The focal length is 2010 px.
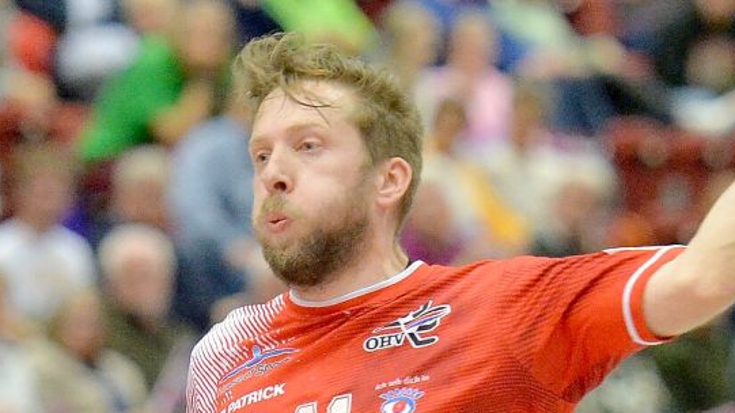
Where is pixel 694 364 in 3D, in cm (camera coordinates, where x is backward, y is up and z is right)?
(-1104, -87, 181)

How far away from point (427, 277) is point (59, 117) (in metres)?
7.52

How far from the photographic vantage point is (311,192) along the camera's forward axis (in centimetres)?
396

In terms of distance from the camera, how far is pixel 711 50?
47.4 feet

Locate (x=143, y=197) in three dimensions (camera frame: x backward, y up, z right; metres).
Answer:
(-10.30, 0.04, -1.14)

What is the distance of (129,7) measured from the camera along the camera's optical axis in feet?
39.6

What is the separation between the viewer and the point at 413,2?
524 inches

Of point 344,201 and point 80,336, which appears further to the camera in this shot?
point 80,336

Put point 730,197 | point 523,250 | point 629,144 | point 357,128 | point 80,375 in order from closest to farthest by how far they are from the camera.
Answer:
point 730,197, point 357,128, point 80,375, point 523,250, point 629,144

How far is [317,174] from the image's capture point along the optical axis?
3.98 m

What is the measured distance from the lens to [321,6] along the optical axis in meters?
12.6

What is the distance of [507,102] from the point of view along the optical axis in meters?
12.6

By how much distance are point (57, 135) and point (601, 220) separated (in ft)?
10.5

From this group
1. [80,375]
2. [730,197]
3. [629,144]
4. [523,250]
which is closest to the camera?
[730,197]

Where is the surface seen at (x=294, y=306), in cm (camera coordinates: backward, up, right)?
(-412, -20, -15)

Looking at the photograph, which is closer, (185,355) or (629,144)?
(185,355)

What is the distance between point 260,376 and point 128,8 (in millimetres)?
8268

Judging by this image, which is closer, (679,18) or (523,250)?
(523,250)

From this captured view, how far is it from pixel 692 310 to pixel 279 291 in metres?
5.87

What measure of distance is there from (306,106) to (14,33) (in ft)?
25.1

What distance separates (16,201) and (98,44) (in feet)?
5.10

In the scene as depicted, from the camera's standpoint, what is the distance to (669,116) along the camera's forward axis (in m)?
14.1

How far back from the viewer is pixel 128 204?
10.4 metres
